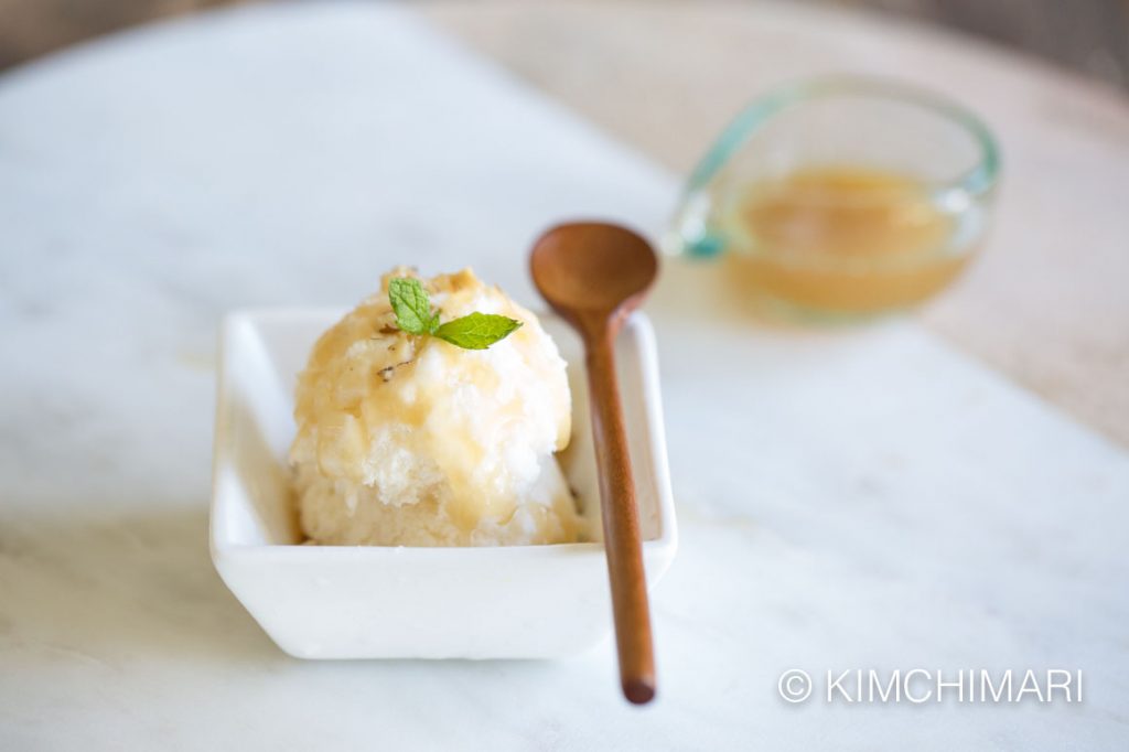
Which is closer: the wooden spoon handle at column 620, row 522, the amber liquid in pitcher at column 842, row 240?
1: the amber liquid in pitcher
2: the wooden spoon handle

2

What's the distance to the glass rim at column 858, row 88 from the camera position?
1: 39.6 centimeters
2: 27.4 centimeters
3: 57.2 centimeters
4: 18.9 centimeters

3

Tell me how far into the scene the mint sprig at column 448, row 331 sits, measured from the camera.
1: 38.5 centimeters
2: 79.5 centimeters

1

Need depth of the wooden spoon at column 598, row 314 from the camera.
1: 42.9 centimeters
2: 21.4 centimeters
3: 30.3 centimeters
4: 15.1 centimeters

1

How long does the amber liquid in pitcher at column 842, row 240 measure from end to end?
1: 3.3 centimeters
2: 7.0 centimeters

2

How distant is the mint sprig at column 448, row 331 from the wooden spoon at column 598, row 314?
1: 3.0 centimeters
2: 5.5 centimeters

2

